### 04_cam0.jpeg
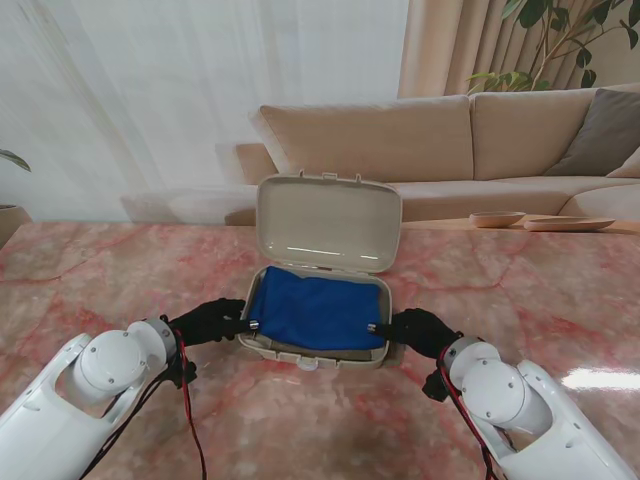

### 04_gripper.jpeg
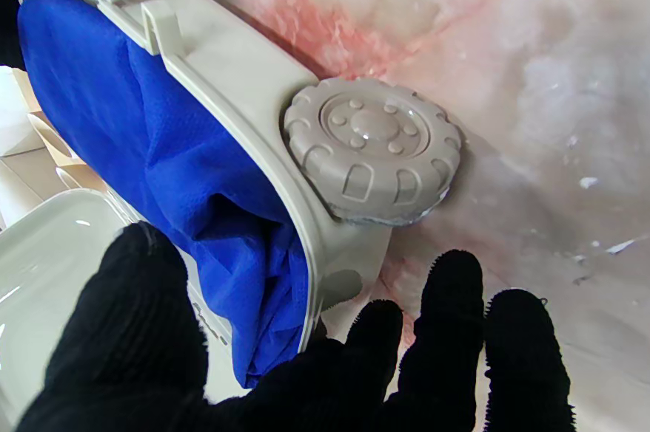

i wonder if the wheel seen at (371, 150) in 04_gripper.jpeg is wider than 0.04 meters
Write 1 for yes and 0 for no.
1
